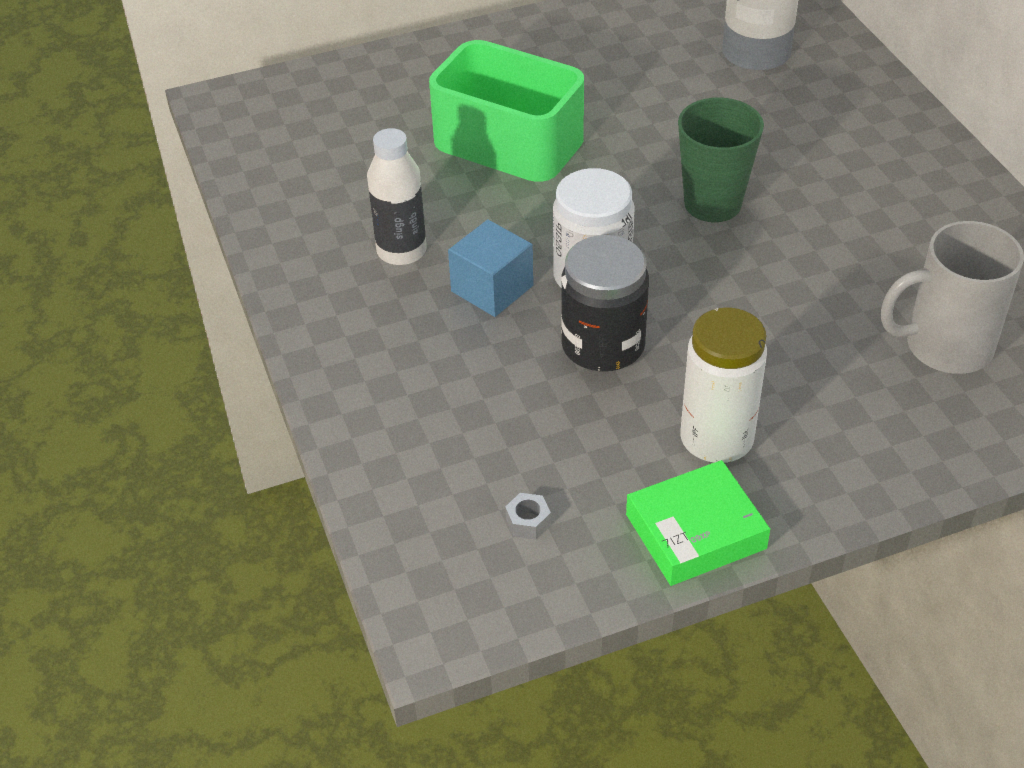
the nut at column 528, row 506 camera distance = 118 centimeters
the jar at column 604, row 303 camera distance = 123 centimeters
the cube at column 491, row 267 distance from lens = 131 centimeters
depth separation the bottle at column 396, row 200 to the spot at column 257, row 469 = 104 centimeters
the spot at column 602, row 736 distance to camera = 209 centimeters
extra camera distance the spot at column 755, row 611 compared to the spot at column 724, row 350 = 110 centimeters
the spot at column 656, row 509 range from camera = 115 centimeters
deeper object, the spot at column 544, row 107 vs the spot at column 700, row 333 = the spot at column 544, row 107
